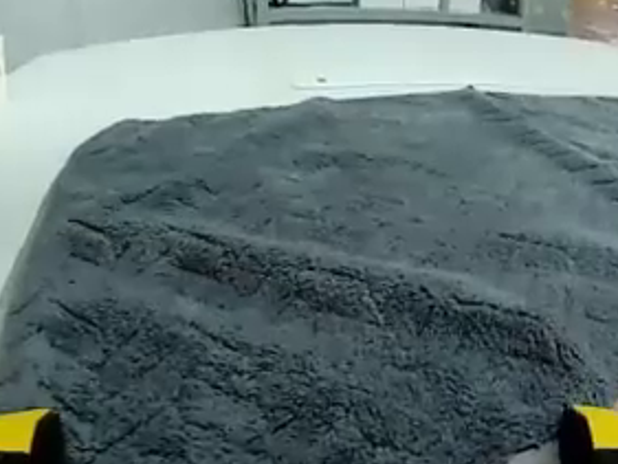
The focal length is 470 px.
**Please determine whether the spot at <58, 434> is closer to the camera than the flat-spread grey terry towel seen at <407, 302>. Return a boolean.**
true

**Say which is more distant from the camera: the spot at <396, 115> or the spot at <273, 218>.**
the spot at <396, 115>

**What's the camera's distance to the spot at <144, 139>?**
about 306 mm

